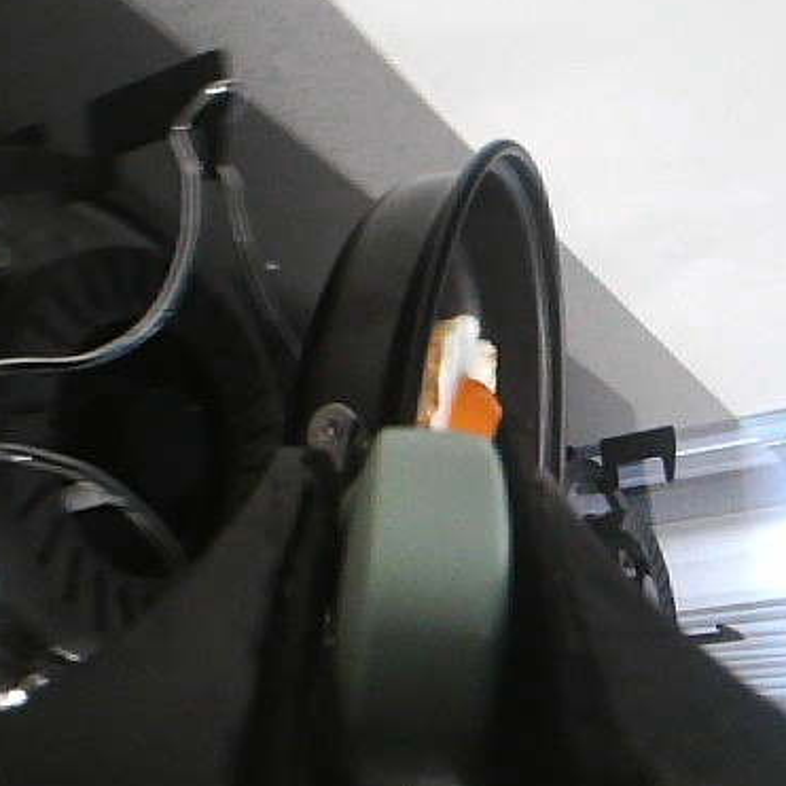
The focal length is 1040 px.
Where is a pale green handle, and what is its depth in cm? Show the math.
Pixel: (414, 619)
Edge pixels: (338, 606), (505, 619)
Apparent span = √((505 − 338)² + (619 − 606)²) = 168 px
True span ≈ 1.6 cm
Depth = focal length × true span / apparent span = 1040 × 1.6 / 168 = 9.9 cm
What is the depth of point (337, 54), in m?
0.534
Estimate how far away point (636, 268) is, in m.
0.840
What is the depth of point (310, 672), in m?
0.099
